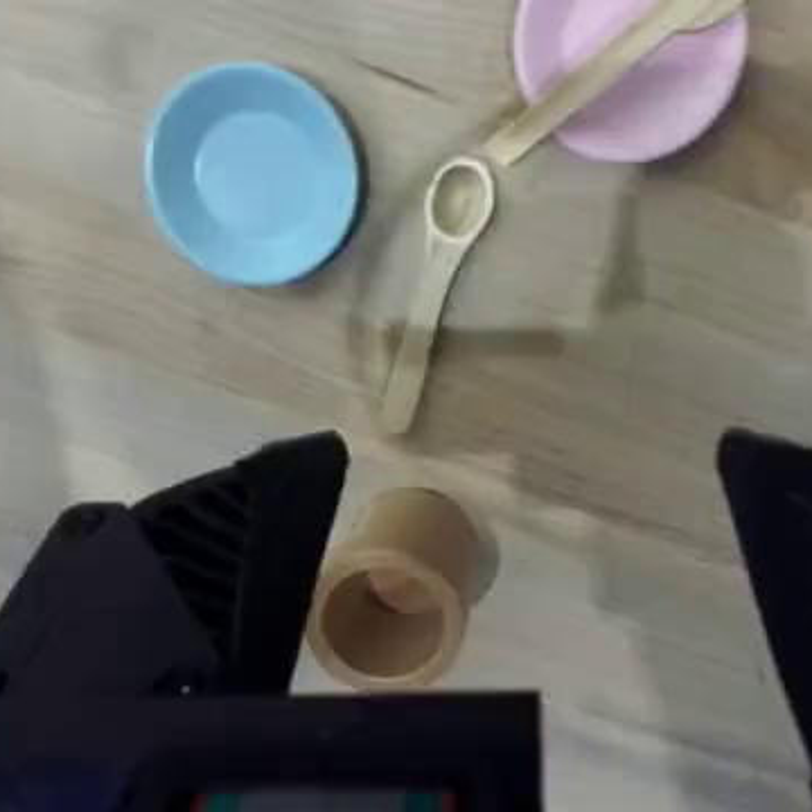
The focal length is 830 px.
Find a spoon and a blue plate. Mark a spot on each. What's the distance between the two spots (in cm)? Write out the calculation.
Spoon: at (461, 190), depth ≈ 30.7 cm
Blue plate: at (251, 165), depth ≈ 30.6 cm
Difference across the image ≈ 7.8 cm
Depth difference = 30.7 - 30.6 = 0.1 cm
Distance = √(difference across the image² + depth difference²) = √(7.8² + 0.1²) = 7.8 cm
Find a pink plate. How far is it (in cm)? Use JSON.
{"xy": [657, 111], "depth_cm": 29.1}
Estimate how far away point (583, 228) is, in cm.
31.0
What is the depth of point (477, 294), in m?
0.32
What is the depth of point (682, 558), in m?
0.34
